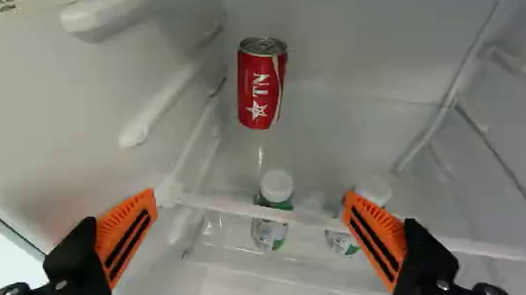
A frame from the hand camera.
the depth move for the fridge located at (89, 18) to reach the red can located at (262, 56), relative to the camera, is farther
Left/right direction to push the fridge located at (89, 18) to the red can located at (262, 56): right.
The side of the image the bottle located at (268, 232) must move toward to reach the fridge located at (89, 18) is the left.
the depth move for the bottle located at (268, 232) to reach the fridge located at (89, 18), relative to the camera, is closer
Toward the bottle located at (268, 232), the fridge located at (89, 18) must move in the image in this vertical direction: down.
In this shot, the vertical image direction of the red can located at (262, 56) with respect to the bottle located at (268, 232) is up.
